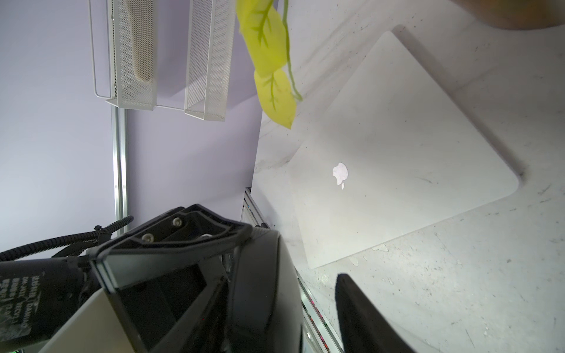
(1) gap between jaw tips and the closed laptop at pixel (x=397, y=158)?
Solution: 8.0 inches.
